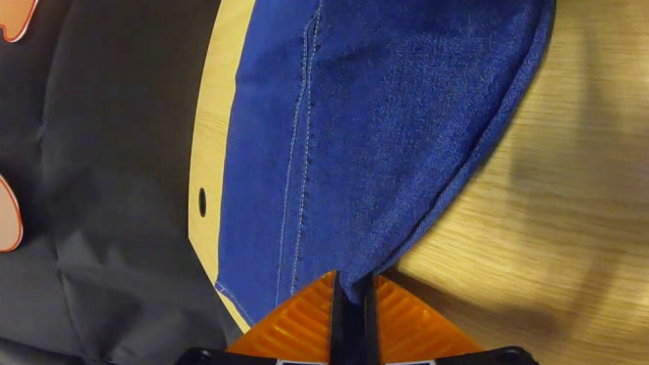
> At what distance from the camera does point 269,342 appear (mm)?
87mm
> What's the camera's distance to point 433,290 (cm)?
13.3cm
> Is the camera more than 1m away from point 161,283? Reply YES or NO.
NO
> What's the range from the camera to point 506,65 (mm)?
91mm
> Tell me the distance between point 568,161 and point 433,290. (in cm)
8.8cm
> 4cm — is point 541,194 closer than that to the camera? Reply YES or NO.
NO
